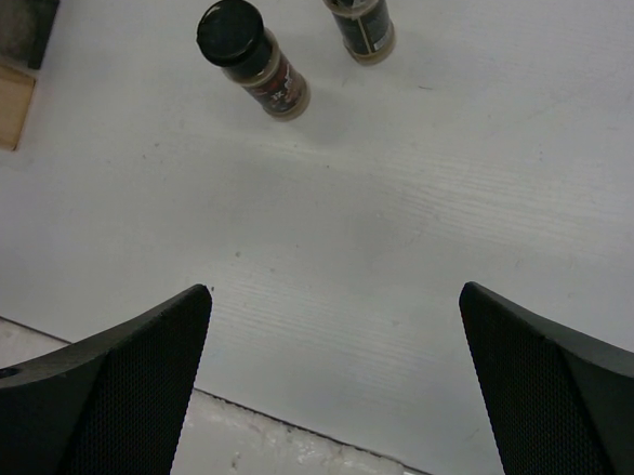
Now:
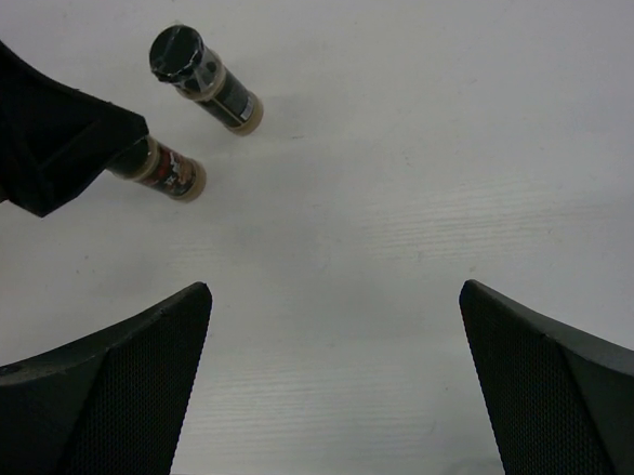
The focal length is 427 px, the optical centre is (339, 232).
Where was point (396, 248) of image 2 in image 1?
[495, 245]
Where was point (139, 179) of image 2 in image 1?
[249, 85]
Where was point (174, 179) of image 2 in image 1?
[282, 95]
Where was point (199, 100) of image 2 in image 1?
[344, 15]
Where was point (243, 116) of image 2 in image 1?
[376, 46]
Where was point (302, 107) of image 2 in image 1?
[440, 55]
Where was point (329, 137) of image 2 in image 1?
[460, 100]
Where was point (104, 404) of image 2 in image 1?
on the gripper
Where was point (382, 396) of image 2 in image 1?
[430, 387]
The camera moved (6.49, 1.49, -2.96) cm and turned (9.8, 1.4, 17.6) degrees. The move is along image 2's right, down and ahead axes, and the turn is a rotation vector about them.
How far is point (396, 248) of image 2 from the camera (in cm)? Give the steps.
Same point in image 1: (495, 245)
Lens distortion: small
Corrected for the turn = (495, 245) rotated by (-9.8, -1.4, -17.6) degrees = (493, 271)
Shift in x = 493 - 396 = 97 px
Pixels from centre = 493 - 339 = 154 px
Depth = (focal length * move right - pixels from centre * move ahead) / shift = (427 * 6.49 - 154 * (-2.96)) / 97 = (2771.23 - (-455.84)) / 97 = 3227.07 / 97 = 33.3 cm
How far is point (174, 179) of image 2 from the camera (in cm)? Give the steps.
Same point in image 1: (282, 95)
Lens distortion: small
Corrected for the turn = (282, 95) rotated by (-9.8, -1.4, -17.6) degrees = (247, 195)
Shift in x = 247 - 174 = 73 px
Pixels from centre = 247 - 339 = -92 px
Depth = (focal length * move right - pixels from centre * move ahead) / shift = (427 * 6.49 - (-92) * (-2.96)) / 73 = (2771.23 - 272.32) / 73 = 2498.91 / 73 = 34.2 cm
